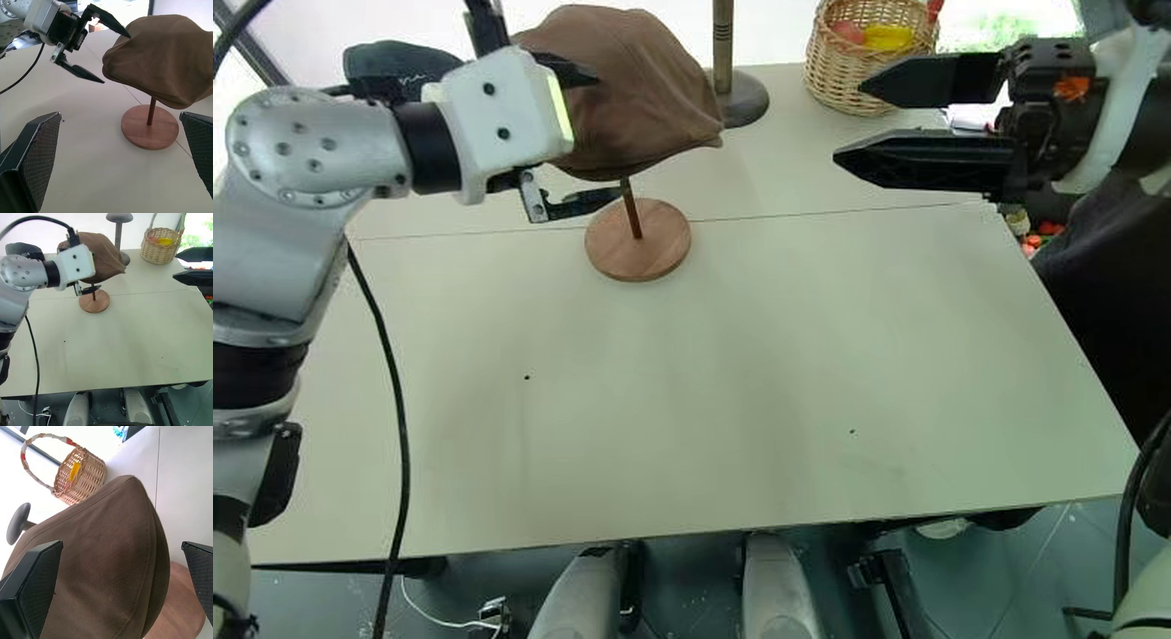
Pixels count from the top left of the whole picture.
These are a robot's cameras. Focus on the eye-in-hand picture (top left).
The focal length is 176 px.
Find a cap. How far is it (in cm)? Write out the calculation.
Pixel: (169, 58)
Endpoints: (152, 96), (188, 18)
Span in the image = sqrt((188 - 152)^2 + (96 - 18)^2) = 86 px
Physical span: about 13.8 cm
Depth = focal length * physical span / span in the image = 176 * 13.8 / 86 = 28.2 cm
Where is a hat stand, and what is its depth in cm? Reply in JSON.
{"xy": [150, 125], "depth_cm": 41.4}
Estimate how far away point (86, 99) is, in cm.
51.0
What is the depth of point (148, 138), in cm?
38.8
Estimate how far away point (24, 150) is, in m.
0.062
